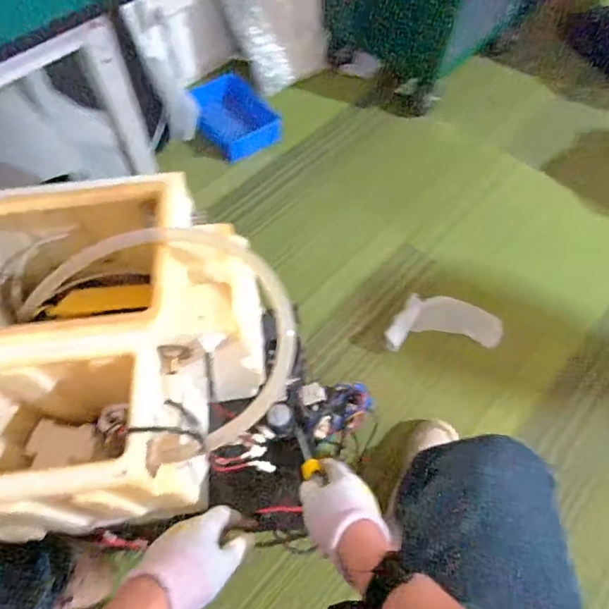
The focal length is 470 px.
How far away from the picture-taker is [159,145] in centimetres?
144.5

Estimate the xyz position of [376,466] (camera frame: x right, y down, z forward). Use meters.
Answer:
(0.152, 0.344, 0.989)

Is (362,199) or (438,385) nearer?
(438,385)

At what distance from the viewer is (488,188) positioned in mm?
1345

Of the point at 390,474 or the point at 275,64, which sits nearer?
the point at 390,474

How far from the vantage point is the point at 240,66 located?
1.526 m

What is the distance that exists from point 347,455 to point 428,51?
1.248 metres

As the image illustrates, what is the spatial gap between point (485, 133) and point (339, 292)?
828mm

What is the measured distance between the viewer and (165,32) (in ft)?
4.735

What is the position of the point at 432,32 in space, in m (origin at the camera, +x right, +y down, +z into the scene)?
(0.392, -0.833, 1.427)

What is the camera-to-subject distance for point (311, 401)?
0.845 meters

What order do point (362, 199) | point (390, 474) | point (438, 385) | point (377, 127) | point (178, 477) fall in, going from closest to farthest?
point (178, 477), point (390, 474), point (438, 385), point (362, 199), point (377, 127)

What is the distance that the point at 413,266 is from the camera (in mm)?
1255

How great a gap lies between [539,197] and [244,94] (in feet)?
3.079

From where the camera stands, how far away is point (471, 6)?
1.356 metres

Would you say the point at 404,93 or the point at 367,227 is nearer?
the point at 367,227

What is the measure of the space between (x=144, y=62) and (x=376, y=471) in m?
1.382

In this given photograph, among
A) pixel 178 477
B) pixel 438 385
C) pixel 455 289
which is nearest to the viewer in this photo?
pixel 178 477

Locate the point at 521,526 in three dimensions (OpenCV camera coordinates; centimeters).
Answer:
(20.8, 21.3, 44.6)

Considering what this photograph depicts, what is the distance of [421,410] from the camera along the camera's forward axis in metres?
1.067

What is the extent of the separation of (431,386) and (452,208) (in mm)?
540

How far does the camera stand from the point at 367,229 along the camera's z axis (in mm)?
1337

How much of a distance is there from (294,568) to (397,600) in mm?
579
